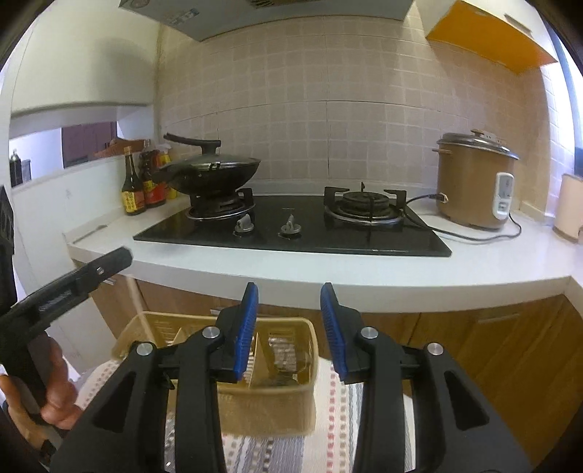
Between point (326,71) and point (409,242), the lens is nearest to point (409,242).
